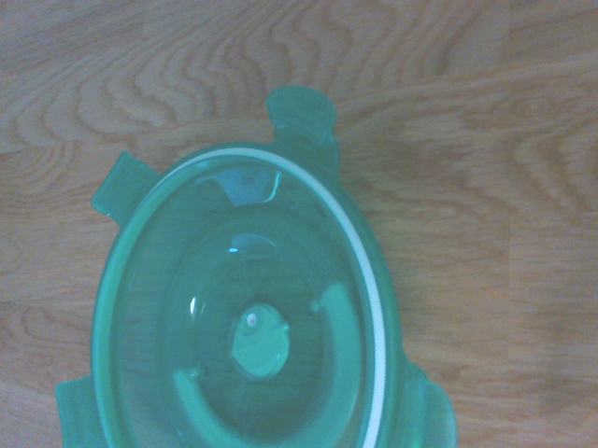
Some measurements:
How far off is point (392, 133) from whoever took this picture? [inches] A rough figure will do. Reply in plain English.
=> In camera coordinates, point (392, 133) has a depth of 10 inches.
I'm trying to figure out if point (110, 77) or point (562, 210) is closer to the camera. Which? Reply in plain English.
=> In the depth comparison of point (110, 77) and point (562, 210), the closer one is point (562, 210).
Tell me: point (420, 235) or point (48, 19), which is nearer the camera? Reply in plain English.
=> Of point (420, 235) and point (48, 19), the camera is closer to point (420, 235).
